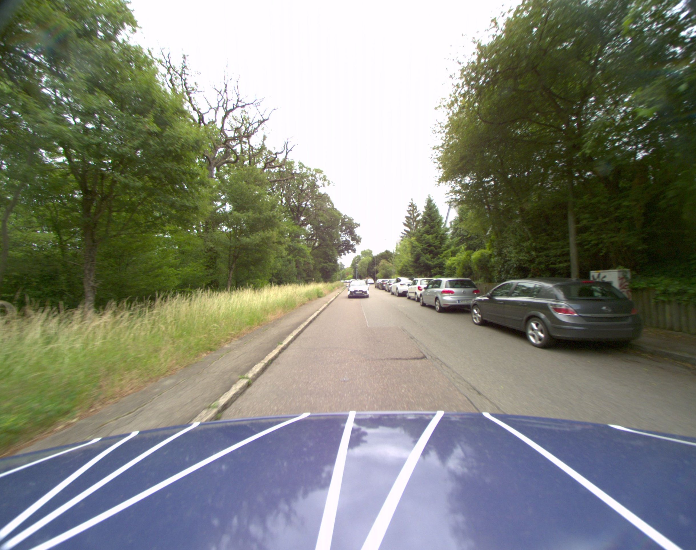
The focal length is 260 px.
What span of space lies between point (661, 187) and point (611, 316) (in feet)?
18.3

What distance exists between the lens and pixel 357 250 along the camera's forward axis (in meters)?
64.8

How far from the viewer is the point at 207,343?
19.3 ft

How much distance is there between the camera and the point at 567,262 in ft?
27.6

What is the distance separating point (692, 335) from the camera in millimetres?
5209

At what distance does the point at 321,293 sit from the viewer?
2177 centimetres

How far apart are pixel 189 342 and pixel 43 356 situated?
211cm

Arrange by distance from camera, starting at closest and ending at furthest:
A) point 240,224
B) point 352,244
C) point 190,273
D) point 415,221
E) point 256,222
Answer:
point 190,273, point 256,222, point 240,224, point 415,221, point 352,244

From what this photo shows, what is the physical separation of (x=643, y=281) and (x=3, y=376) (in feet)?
43.1

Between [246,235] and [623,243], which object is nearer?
[623,243]

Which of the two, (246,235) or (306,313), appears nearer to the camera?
(306,313)

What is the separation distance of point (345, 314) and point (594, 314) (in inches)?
346

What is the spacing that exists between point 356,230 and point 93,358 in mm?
66123

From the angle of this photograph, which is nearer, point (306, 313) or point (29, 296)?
point (29, 296)

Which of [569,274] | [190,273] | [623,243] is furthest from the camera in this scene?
[190,273]

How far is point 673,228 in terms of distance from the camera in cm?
735

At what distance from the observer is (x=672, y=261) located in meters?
7.45

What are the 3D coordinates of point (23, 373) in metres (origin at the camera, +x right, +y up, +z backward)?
(-4.08, -1.23, -3.33)

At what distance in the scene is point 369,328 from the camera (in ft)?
28.3

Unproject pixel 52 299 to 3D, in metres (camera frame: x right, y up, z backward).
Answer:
(-8.63, -0.74, -7.78)

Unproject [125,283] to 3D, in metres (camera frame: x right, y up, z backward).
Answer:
(-7.75, -0.31, -9.25)

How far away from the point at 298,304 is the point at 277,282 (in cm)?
1675

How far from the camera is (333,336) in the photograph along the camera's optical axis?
24.8ft
